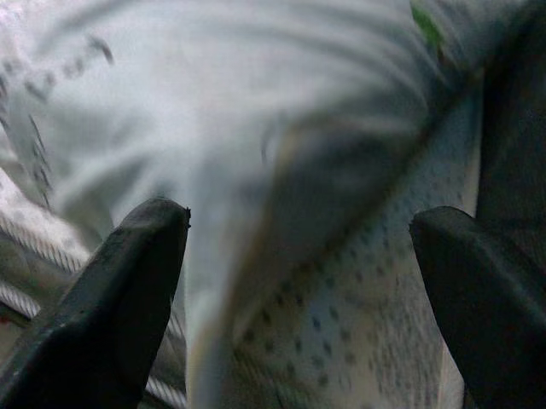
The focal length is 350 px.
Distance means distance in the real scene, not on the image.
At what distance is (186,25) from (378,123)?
139 millimetres

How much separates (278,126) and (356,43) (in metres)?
0.117

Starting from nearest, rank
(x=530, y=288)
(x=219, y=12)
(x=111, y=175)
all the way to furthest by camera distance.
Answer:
(x=530, y=288), (x=111, y=175), (x=219, y=12)

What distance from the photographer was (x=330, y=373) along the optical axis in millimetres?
244

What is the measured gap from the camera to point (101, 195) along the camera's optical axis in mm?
187

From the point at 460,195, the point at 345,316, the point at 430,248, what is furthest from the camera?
the point at 460,195

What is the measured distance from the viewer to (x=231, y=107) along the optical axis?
0.562 ft

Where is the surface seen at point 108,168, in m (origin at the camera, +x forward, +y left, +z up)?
(0.180, 0.085, 0.017)

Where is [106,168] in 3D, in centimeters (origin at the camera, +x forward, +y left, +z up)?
(18.2, 8.7, 1.7)

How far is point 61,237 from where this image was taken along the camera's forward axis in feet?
0.928

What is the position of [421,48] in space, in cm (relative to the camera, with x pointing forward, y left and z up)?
(28.9, -12.2, 12.6)

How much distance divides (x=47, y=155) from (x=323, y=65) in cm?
18.5

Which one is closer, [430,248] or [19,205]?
[430,248]

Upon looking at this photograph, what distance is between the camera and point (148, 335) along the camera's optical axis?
7.4cm

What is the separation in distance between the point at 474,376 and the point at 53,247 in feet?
0.977

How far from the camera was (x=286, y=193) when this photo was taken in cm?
16.6

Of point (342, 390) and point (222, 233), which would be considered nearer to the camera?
point (222, 233)

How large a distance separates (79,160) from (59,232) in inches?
4.57

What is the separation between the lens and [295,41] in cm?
21.9

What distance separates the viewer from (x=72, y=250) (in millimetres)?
276

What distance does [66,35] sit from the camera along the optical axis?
0.773ft

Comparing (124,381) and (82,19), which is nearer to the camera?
(124,381)

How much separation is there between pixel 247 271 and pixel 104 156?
0.325 ft
